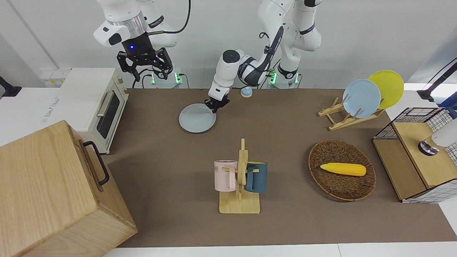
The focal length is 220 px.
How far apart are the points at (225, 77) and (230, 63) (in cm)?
6.9
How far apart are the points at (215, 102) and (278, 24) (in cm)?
42.6
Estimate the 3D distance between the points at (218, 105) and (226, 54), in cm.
29.1
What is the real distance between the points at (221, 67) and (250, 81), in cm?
13.9
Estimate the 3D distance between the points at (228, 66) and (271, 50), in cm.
18.6
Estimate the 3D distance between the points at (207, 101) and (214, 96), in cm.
12.0
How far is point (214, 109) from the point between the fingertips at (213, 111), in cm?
3.5
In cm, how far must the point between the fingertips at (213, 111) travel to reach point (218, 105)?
7.1
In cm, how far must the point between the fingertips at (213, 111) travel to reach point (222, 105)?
7.2
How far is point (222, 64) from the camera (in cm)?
84.8
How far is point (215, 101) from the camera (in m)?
1.04
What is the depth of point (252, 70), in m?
0.90
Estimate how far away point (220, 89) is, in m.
0.93
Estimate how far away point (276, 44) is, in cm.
86.8
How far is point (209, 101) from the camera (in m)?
1.03
